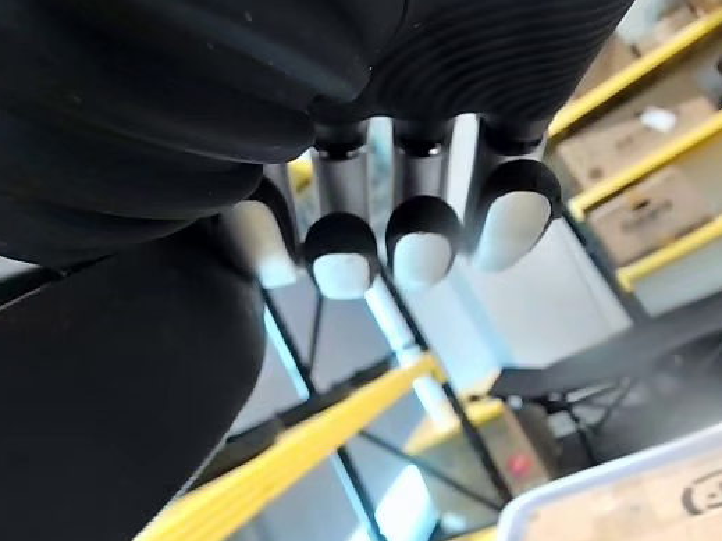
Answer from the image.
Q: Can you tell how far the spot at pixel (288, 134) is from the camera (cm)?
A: 6.5 cm.
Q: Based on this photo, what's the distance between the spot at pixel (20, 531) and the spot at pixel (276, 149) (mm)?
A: 91 mm.
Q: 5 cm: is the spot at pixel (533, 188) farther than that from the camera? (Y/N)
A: Y.
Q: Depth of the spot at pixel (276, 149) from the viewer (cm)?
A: 6.5 cm.
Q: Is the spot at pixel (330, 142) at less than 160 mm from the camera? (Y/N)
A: Y.
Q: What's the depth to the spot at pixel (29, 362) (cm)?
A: 9.1 cm.
